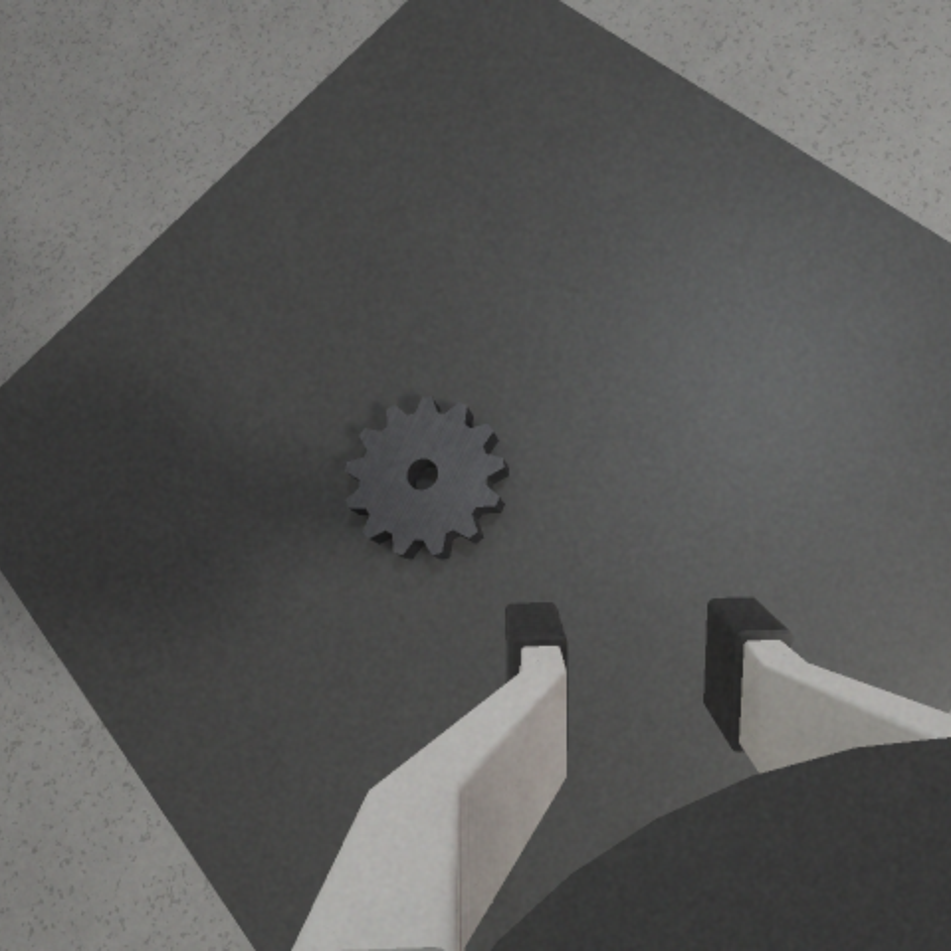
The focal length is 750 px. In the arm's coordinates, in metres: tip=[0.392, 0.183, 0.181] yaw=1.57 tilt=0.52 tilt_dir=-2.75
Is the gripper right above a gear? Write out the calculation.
Gear: pixel (438, 502)
Spot straight below the gripper: (639, 670)
Offset right in the image: about -0.060 m
Offset up in the image: about 0.055 m
Image right, in the arm's axes = (cos(yaw), sin(yaw)) = (cos(1.57), sin(1.57)) = (0.001, 1.000)
Image up, in the arm's axes = (-sin(yaw), cos(yaw)) = (-1.000, 0.001)
Move = offset right * image right + offset up * image up = -0.060 * (0.001, 1.000) + 0.055 * (-1.000, 0.001) = (-0.055, -0.060) m
Goal = tip + move = (0.392, 0.183) + (-0.055, -0.060) = (0.337, 0.123) m
Length of the move = sqrt((-0.055)^2 + (-0.060)^2) = 0.081 m
Lined up (within 0.02 m)? 0.081 >= 0.02, so no
